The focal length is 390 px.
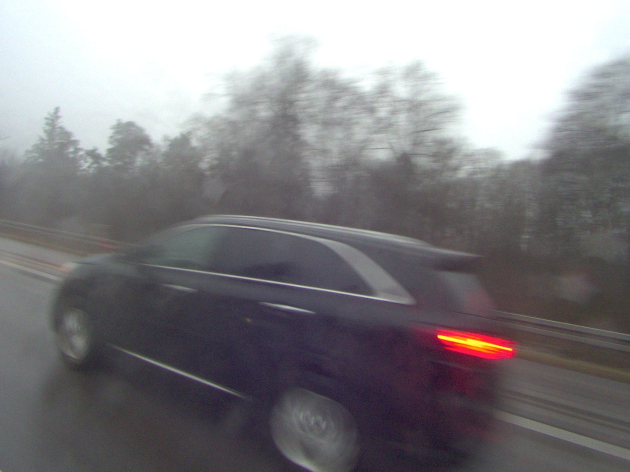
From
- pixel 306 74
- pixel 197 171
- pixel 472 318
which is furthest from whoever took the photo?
pixel 197 171

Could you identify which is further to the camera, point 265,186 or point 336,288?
point 265,186

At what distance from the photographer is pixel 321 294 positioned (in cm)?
295

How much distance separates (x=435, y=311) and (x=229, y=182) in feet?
66.0

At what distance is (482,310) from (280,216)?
77.0 ft

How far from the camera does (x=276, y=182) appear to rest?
72.3ft

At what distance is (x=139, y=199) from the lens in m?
20.8

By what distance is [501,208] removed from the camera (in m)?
2.37

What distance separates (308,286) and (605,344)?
726 centimetres

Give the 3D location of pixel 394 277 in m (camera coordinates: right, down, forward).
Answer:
(0.67, 0.34, 3.29)

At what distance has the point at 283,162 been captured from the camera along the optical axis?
2462cm

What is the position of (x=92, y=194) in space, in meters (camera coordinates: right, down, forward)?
(-14.25, -2.57, 24.65)

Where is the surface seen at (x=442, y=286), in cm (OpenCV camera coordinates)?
(69, 27, 211)

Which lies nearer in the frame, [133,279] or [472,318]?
[472,318]

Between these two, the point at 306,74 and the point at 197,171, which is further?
the point at 197,171

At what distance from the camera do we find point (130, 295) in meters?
3.52

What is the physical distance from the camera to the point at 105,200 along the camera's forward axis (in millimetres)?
15643

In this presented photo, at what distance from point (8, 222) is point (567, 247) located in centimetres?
3510

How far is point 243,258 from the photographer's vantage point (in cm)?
298

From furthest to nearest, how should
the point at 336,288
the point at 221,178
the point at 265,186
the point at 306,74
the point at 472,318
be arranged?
the point at 265,186, the point at 221,178, the point at 336,288, the point at 472,318, the point at 306,74

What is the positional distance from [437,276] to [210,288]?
1.56m

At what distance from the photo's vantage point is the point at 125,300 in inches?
133

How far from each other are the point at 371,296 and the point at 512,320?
1548 millimetres
